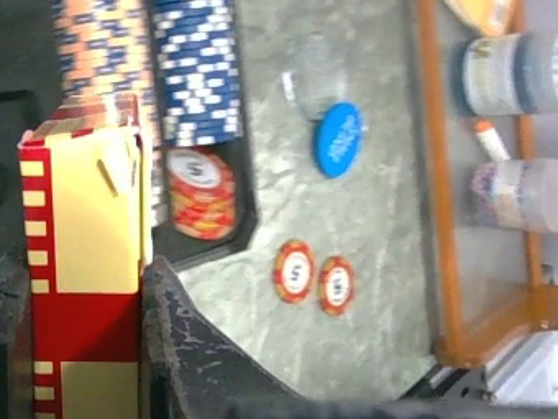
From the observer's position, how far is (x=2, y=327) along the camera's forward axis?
0.095 m

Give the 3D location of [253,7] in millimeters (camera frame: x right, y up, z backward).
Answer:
(-16, 121, -428)

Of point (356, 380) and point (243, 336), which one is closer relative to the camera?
point (243, 336)

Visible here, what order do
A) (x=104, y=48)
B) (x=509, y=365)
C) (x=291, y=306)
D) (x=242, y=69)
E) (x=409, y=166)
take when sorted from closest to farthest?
(x=104, y=48) → (x=242, y=69) → (x=291, y=306) → (x=409, y=166) → (x=509, y=365)

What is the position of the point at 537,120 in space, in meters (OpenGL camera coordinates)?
(0.236, 0.084, -0.725)

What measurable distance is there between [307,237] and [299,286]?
0.034m

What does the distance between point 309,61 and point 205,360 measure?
39.0 cm

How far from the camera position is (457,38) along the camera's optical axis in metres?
0.604

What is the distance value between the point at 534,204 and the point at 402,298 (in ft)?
0.419

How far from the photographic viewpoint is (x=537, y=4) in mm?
706

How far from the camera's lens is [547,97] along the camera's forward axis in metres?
0.582

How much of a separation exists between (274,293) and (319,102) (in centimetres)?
12.6

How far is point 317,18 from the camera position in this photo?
1.578 ft

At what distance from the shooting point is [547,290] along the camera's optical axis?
720 millimetres

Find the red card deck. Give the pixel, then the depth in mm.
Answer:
(86,212), 115 mm

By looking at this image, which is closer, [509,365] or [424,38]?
[424,38]

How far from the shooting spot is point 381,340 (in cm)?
55.7

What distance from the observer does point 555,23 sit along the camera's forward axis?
70.6cm
